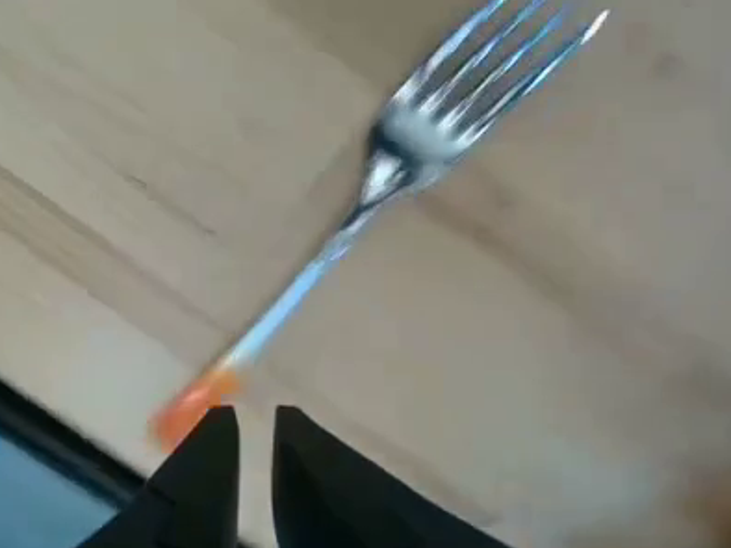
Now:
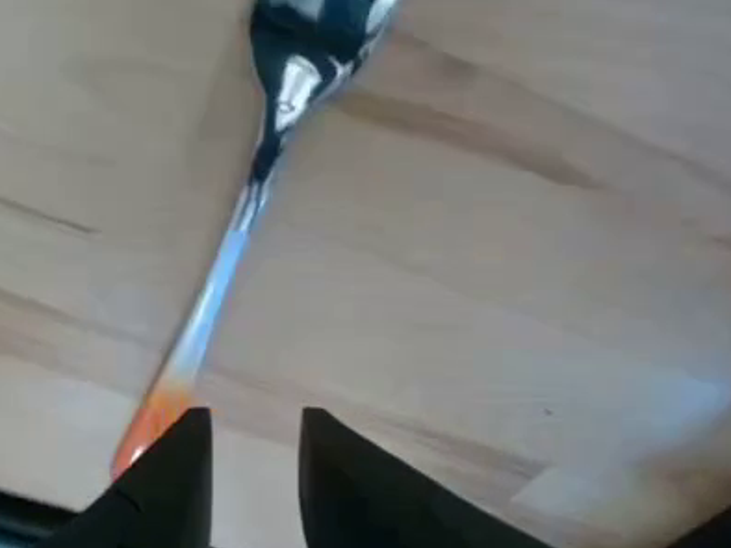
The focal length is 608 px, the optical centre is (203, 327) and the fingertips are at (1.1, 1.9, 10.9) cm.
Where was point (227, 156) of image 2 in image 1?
[324, 211]
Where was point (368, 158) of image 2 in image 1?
[425, 243]
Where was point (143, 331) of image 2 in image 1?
[219, 318]
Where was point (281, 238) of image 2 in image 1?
[346, 281]
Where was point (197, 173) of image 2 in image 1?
[297, 217]
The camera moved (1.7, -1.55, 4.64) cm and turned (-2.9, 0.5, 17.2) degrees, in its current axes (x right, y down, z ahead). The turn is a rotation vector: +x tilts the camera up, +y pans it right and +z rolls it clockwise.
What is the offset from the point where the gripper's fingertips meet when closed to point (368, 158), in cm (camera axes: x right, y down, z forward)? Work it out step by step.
Same point in image 1: (425, 243)
Lens distortion: small, but the parallax is too slight for a reliable depth
Estimated depth ~ 13.0 cm
Right of the camera = (x - centre x) * depth / focal length = (368 - 203) * 13.0 / 608 = 3.5 cm
Down from the camera = (y - centre y) * depth / focal length = (158 - 327) * 13.0 / 608 = -3.6 cm
Offset = (right, down, depth) - fingertips = (3.5, -3.6, 13.0) - (1.1, 1.9, 10.9) = (2.4, -5.5, 2.1) cm
Would the fingertips close on that exact spot? no
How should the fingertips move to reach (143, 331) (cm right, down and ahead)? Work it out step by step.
Same point in image 1: (219, 318)
Lens distortion: small
With the camera's turn undone = (219, 318) rotated by (2.9, -0.5, -17.2) degrees = (206, 284)
Parallax in x = 206 - 143 = 63 px
Pixels from centre = 206 - 203 = 3 px
Depth = (focal length * move right - pixels from centre * move ahead) / parallax = (608 * 1.7 - 3 * 4.64) / 63 = (1033.6 - 13.92) / 63 = 1019.68 / 63 = 16.2 cm
Right of the camera = (x - centre x) * depth / focal length = (143 - 203) * 16.2 / 608 = -1.6 cm
Down from the camera = (y - centre y) * depth / focal length = (331 - 327) * 16.2 / 608 = 0.1 cm
Offset = (right, down, depth) - fingertips = (-1.6, 0.1, 16.2) - (1.1, 1.9, 10.9) = (-2.7, -1.8, 5.3) cm
Would the fingertips close on that exact spot? no
